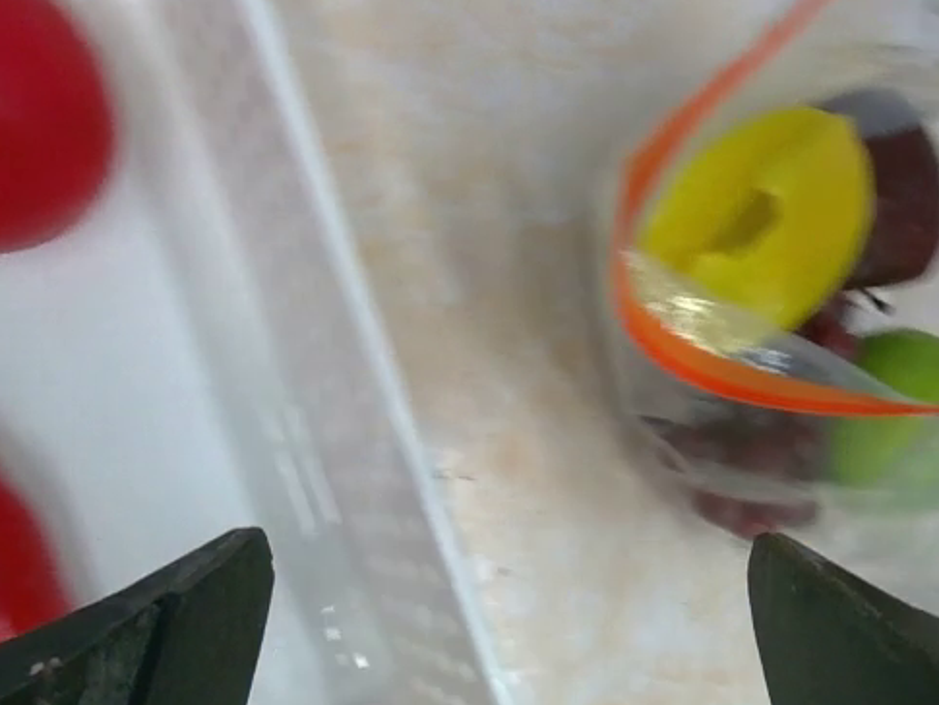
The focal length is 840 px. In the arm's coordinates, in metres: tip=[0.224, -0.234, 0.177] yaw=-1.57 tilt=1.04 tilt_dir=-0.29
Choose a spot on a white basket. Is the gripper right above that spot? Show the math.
White basket: at (184, 316)
Going straight down, the gripper lands at: (308, 544)
Offset right in the picture ≈ -0.044 m
Offset up in the picture ≈ 0.075 m
Picture right, in the arm's axes = (cos(yaw), sin(yaw)) = (cos(-1.57), sin(-1.57)) = (0.001, -1.000)
Picture up, in the arm's axes = (-sin(yaw), cos(yaw)) = (1.000, 0.001)
Move = offset right * picture right + offset up * picture up = -0.044 * (0.001, -1.000) + 0.075 * (1.000, 0.001) = (0.075, 0.044) m
New position = tip + move = (0.224, -0.234) + (0.075, 0.044) = (0.299, -0.190) m
Length of the move = sqrt(0.075^2 + 0.044^2) = 0.087 m
Lined up (within 0.02 m)? 0.087 >= 0.02, so no
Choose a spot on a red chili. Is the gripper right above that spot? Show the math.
Red chili: at (2, 549)
Going straight down, the gripper lands at: (308, 544)
Offset right in the picture ≈ -0.091 m
Offset up in the picture ≈ -0.001 m
Picture right, in the arm's axes = (cos(yaw), sin(yaw)) = (cos(-1.57), sin(-1.57)) = (0.001, -1.000)
Picture up, in the arm's axes = (-sin(yaw), cos(yaw)) = (1.000, 0.001)
Move = offset right * picture right + offset up * picture up = -0.091 * (0.001, -1.000) + (-0.001) * (1.000, 0.001) = (-0.001, 0.091) m
New position = tip + move = (0.224, -0.234) + (-0.001, 0.091) = (0.223, -0.143) m
Length of the move = sqrt((-0.001)^2 + 0.091^2) = 0.091 m
Lined up (within 0.02 m)? 0.091 >= 0.02, so no
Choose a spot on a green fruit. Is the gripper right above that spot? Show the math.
Green fruit: at (908, 359)
Going straight down, the gripper lands at: (308, 544)
Offset right in the picture ≈ 0.225 m
Offset up in the picture ≈ 0.073 m
Picture right, in the arm's axes = (cos(yaw), sin(yaw)) = (cos(-1.57), sin(-1.57)) = (0.001, -1.000)
Picture up, in the arm's axes = (-sin(yaw), cos(yaw)) = (1.000, 0.001)
Move = offset right * picture right + offset up * picture up = 0.225 * (0.001, -1.000) + 0.073 * (1.000, 0.001) = (0.073, -0.225) m
New position = tip + move = (0.224, -0.234) + (0.073, -0.225) = (0.297, -0.459) m
Length of the move = sqrt(0.073^2 + (-0.225)^2) = 0.237 m
Lined up (within 0.02 m)? 0.237 >= 0.02, so no
